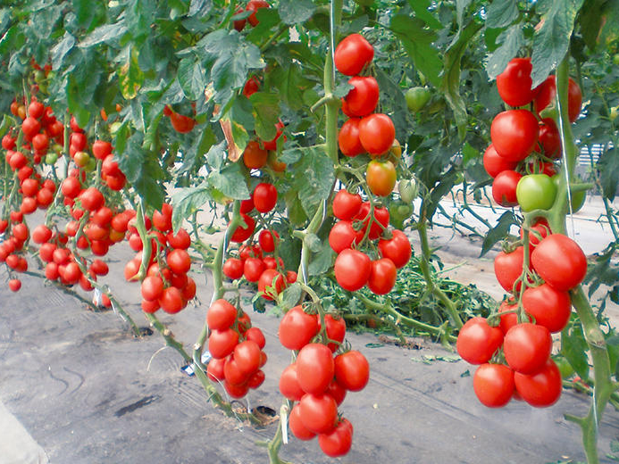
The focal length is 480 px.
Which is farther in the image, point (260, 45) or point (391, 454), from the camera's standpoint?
point (391, 454)

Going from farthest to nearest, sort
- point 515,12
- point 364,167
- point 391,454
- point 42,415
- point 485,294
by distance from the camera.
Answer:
point 485,294
point 42,415
point 391,454
point 364,167
point 515,12

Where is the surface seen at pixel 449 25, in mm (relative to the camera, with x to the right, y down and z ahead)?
(331, -488, 1144)

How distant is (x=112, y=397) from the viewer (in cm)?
192

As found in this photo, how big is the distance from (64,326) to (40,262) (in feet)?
1.33

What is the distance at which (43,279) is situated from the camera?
11.1 feet

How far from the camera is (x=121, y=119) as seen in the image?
1.29 meters

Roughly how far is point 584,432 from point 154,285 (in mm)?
892

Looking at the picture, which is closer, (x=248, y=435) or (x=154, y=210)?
(x=154, y=210)

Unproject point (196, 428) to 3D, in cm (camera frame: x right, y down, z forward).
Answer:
(-39, 68, 167)

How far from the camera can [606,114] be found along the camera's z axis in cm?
122

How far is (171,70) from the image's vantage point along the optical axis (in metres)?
0.88

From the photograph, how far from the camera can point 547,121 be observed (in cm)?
56

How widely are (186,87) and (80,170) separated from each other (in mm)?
1068

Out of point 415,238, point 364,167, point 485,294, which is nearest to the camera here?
point 364,167

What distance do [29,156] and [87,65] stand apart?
125 cm

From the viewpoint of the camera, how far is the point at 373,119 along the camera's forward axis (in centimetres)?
68

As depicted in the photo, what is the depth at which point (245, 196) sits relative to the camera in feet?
2.43

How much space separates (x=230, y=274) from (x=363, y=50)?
65 cm

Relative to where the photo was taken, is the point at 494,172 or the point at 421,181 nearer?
the point at 494,172

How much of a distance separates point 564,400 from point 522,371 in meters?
1.70

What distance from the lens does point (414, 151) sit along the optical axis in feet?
4.31

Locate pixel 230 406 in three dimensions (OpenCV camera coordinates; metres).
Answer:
(-0.25, 0.55, 1.52)
